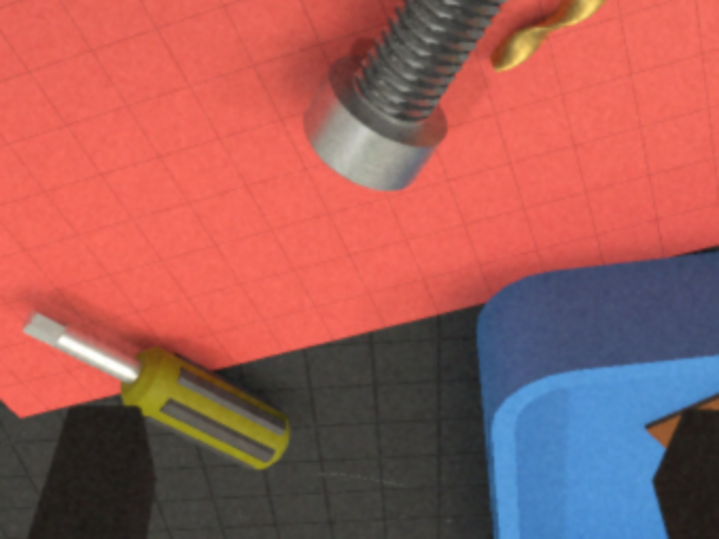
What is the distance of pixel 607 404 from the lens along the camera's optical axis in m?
0.320

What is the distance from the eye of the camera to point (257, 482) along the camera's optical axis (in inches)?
14.04

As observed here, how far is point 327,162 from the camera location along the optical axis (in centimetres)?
21.0

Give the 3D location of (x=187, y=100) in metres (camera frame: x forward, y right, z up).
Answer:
(0.231, -0.043, 0.042)

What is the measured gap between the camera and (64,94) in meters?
0.228

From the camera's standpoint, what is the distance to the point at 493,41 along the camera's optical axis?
221mm

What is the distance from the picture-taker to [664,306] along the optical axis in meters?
0.262

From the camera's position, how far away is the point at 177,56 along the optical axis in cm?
22.1

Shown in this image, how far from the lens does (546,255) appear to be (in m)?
0.273

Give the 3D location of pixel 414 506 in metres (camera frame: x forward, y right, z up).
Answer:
(0.371, 0.022, -0.092)

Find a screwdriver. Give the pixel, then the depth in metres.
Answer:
[179,395], 0.287 metres
